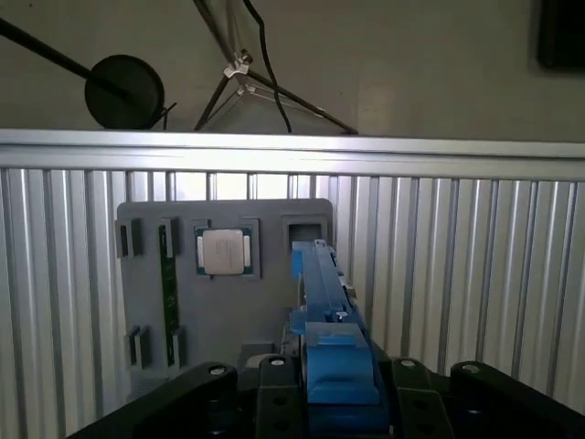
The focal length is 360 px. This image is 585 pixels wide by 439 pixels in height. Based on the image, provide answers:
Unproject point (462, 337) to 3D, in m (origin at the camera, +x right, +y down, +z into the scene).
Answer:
(0.174, 0.116, 0.368)

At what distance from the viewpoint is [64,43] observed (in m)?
1.08

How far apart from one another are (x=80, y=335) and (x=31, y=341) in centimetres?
4.9

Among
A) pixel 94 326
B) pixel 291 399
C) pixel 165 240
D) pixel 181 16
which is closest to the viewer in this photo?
pixel 291 399

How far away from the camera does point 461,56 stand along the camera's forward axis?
1126mm

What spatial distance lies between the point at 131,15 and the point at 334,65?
63.4 centimetres

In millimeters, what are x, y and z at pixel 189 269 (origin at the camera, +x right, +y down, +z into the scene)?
(-97, 42, 344)

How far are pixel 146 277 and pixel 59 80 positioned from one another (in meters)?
1.06

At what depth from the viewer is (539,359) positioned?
0.37 metres

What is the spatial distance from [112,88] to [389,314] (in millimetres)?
970

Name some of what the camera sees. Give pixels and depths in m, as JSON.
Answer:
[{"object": "chip", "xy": [224, 251], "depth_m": 0.337}, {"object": "tray", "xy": [257, 312], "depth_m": 0.352}, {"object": "tripod", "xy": [248, 69], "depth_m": 0.756}]

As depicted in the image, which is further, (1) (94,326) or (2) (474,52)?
(2) (474,52)

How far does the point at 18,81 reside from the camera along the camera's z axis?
1094 millimetres

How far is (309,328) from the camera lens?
120 mm

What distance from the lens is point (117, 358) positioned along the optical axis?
36.0 cm

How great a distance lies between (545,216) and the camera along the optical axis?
0.36 metres

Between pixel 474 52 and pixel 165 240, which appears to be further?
pixel 474 52

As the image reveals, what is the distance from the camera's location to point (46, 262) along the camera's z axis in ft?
1.15
